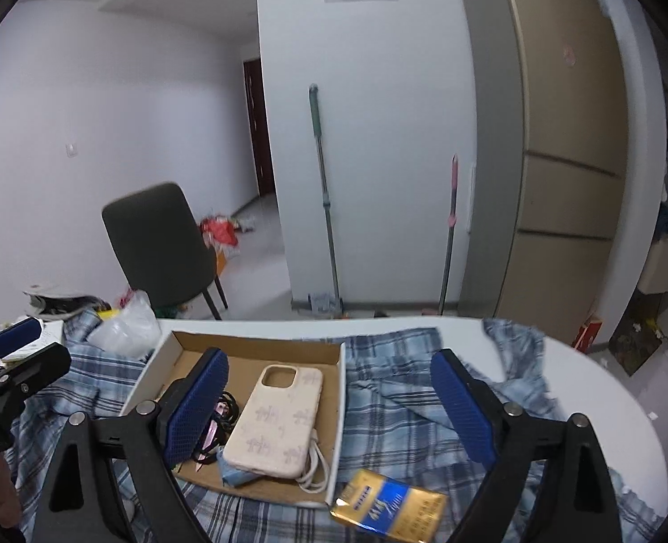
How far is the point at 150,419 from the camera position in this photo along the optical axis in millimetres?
58

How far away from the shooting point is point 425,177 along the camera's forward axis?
1.146m

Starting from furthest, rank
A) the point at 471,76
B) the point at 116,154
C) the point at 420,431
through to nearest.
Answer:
the point at 116,154, the point at 471,76, the point at 420,431

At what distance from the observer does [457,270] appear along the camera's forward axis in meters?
1.356

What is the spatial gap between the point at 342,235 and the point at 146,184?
1677 mm

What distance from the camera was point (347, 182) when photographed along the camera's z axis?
1.209 metres

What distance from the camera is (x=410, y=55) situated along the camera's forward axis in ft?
2.872

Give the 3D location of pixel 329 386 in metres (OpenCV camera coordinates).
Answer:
(-0.004, 0.132, 0.297)

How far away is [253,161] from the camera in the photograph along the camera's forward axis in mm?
3775

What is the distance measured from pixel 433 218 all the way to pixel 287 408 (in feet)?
3.877

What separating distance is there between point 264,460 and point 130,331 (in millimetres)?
305

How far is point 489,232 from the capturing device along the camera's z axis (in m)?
0.992

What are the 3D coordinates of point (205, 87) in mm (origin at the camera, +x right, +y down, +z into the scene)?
(-1409, -2050, 2310)

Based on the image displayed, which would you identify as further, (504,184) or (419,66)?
(419,66)

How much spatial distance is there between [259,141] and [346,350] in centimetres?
398.4

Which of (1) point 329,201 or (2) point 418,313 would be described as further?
(2) point 418,313

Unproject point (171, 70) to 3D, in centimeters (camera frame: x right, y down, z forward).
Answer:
(-149.8, -189.1, 170.2)

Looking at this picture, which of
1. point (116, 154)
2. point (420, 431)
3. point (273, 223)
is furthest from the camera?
point (273, 223)

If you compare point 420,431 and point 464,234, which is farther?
point 464,234

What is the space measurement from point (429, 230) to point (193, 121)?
2503 mm

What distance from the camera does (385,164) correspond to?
3.757 ft

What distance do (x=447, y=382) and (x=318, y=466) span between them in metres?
0.194

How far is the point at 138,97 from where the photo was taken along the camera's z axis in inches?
56.68
